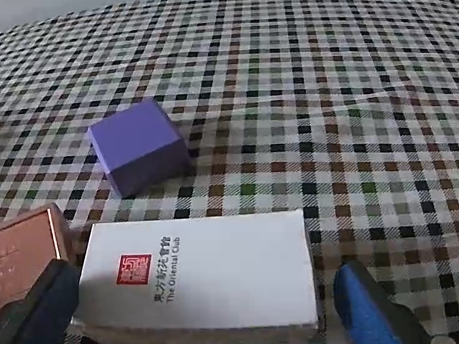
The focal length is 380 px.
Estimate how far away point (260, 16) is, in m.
0.277
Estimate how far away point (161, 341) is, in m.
0.112
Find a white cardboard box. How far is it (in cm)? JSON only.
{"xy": [208, 278], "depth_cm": 10.8}
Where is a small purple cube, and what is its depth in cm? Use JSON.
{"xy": [139, 145], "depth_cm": 16.5}
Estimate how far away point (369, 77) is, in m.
0.208
